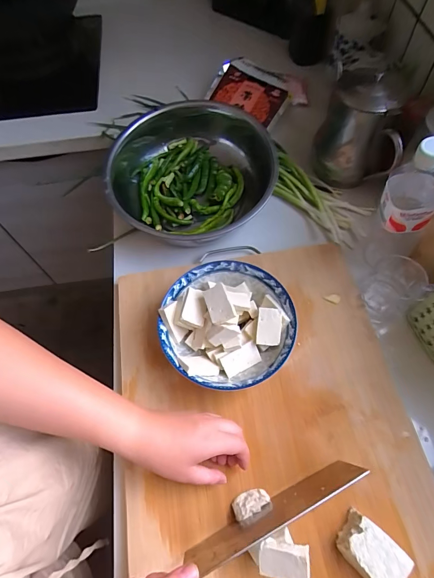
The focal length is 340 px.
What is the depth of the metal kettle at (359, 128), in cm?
56.5
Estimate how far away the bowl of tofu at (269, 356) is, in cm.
45.8
